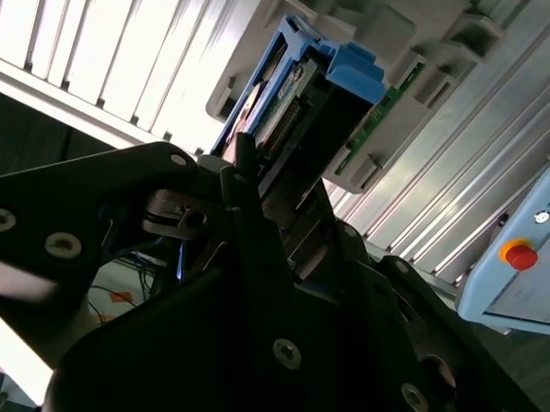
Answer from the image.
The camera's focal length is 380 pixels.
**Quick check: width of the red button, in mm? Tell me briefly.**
Probably around 30 mm.

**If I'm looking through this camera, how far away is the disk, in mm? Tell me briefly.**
Approximately 118 mm.

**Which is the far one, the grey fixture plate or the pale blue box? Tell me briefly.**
Looks like the pale blue box.

